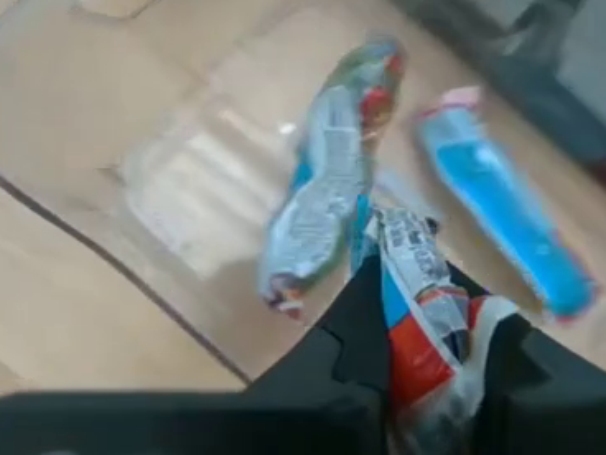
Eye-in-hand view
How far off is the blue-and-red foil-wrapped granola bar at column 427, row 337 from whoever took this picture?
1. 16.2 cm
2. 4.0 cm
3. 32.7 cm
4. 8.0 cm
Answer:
4. 8.0 cm
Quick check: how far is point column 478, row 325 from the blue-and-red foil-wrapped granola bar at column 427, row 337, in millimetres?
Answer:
10 mm.
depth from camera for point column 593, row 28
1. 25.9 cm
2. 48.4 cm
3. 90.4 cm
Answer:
1. 25.9 cm
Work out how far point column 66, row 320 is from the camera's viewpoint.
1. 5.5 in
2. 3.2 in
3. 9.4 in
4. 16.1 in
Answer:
3. 9.4 in
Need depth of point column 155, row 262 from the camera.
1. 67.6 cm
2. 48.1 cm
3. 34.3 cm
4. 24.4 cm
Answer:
4. 24.4 cm
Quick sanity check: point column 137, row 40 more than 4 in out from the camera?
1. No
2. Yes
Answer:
2. Yes
